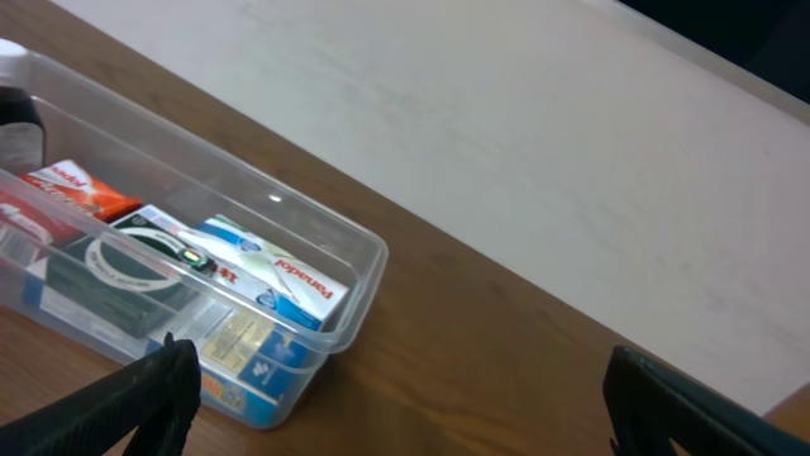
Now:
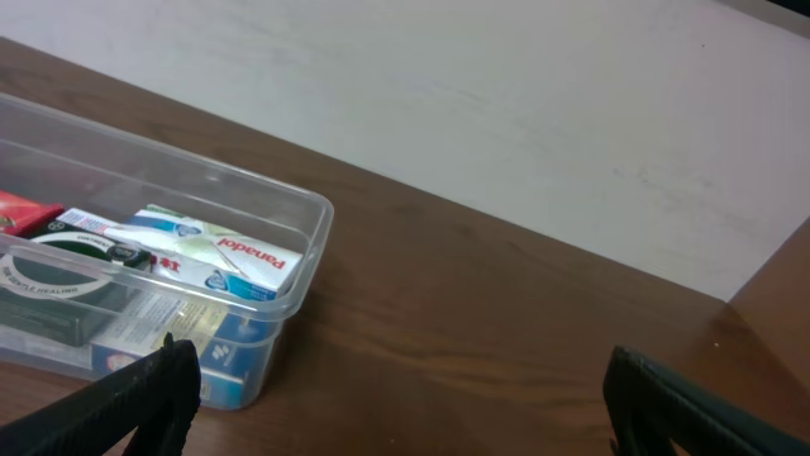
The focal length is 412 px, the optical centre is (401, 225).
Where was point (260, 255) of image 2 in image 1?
[311, 282]
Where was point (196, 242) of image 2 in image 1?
[256, 259]
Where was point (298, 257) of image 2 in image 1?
[344, 291]
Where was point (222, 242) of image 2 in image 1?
[278, 263]
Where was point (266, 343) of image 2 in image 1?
[306, 372]
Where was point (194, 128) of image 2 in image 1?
[260, 145]
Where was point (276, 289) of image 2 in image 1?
[322, 318]
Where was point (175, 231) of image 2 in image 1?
[239, 244]
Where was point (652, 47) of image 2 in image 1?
[713, 146]
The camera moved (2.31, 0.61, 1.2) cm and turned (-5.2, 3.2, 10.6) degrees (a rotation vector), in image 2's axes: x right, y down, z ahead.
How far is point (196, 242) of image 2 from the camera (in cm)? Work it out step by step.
Match in image 1: (256, 259)
Lens distortion: small
Corrected for the turn = (256, 259) rotated by (5.2, -3.2, -10.6) degrees = (236, 251)
Disparity in x = 236 - 196 = 40 px
Pixels from centre = 236 - 401 = -165 px
Depth = (focal length * move right - pixels from centre * move ahead) / disparity = (412 * 2.31 - (-165) * 1.2) / 40 = (951.72 - (-198)) / 40 = 1149.72 / 40 = 28.7 cm
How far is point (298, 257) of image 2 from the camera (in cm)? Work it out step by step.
Match in image 1: (344, 291)
Lens distortion: small
Corrected for the turn = (344, 291) rotated by (5.2, -3.2, -10.6) degrees = (331, 265)
Disparity in x = 331 - 298 = 33 px
Pixels from centre = 331 - 401 = -70 px
Depth = (focal length * move right - pixels from centre * move ahead) / disparity = (412 * 2.31 - (-70) * 1.2) / 33 = (951.72 - (-84)) / 33 = 1035.72 / 33 = 31.4 cm
